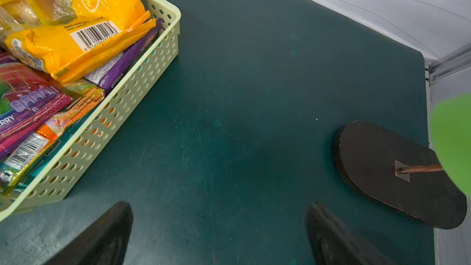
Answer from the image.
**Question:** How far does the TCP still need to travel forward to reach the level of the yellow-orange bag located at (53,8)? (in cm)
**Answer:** approximately 16.3 cm

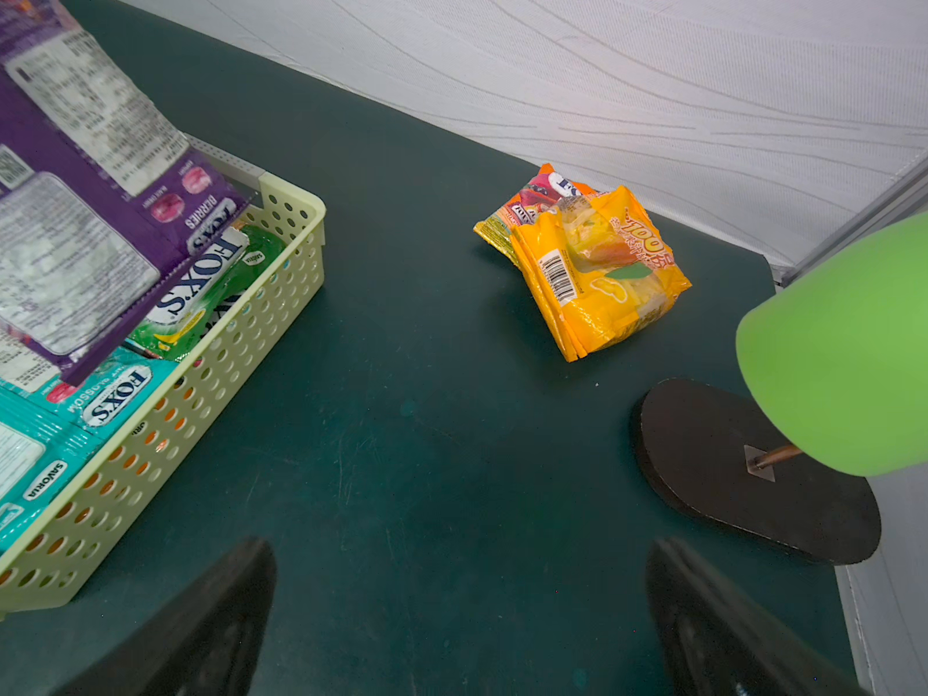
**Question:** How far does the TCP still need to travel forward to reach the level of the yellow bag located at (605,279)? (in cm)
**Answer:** approximately 29.5 cm

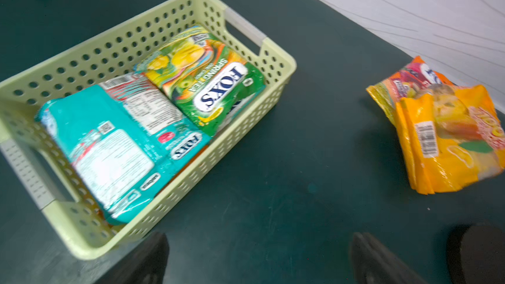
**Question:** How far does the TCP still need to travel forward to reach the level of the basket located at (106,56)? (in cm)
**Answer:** approximately 21.6 cm

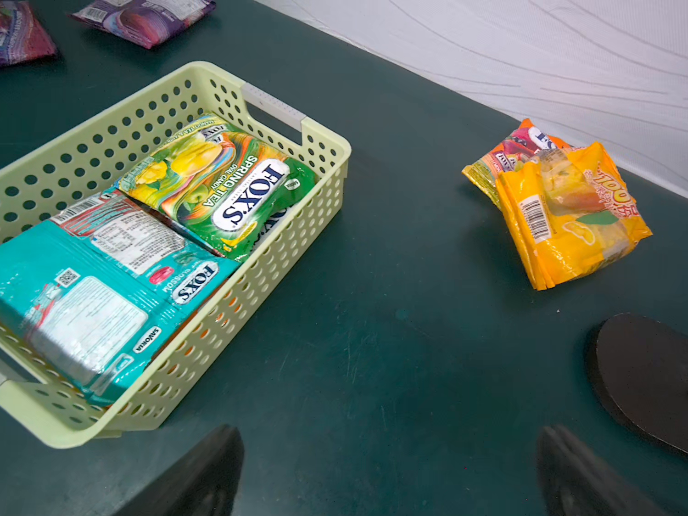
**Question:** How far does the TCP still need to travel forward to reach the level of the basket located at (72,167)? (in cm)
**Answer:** approximately 22.4 cm

